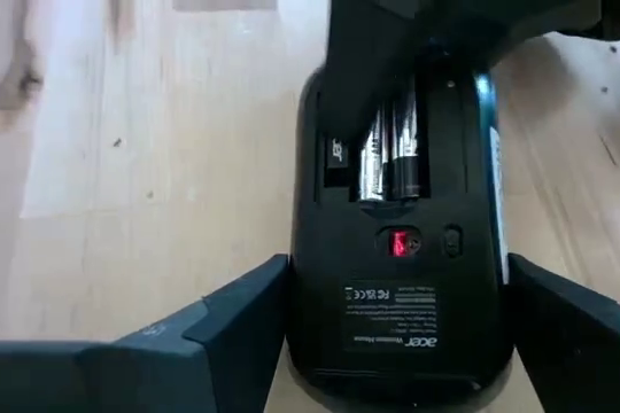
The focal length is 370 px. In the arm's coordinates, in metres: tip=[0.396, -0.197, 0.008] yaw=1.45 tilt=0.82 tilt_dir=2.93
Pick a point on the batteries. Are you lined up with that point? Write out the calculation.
Batteries: at (392, 155)
Going straight down, the gripper lands at: (396, 275)
Offset right in the picture ≈ -0.004 m
Offset up in the picture ≈ 0.029 m
Picture right, in the arm's axes = (cos(yaw), sin(yaw)) = (cos(1.45), sin(1.45)) = (0.121, 0.993)
Picture up, in the arm's axes = (-sin(yaw), cos(yaw)) = (-0.993, 0.121)
Move = offset right × picture right + offset up × picture up = -0.004 × (0.121, 0.993) + 0.029 × (-0.993, 0.121) = (-0.029, 0.000) m
Target = tip + move = (0.396, -0.197) + (-0.029, 0.000) = (0.367, -0.197) m
Length of the move = √((-0.029)² + 0.000²) = 0.029 m
Lined up (within 0.02 m)? 0.029 ≥ 0.02, so no
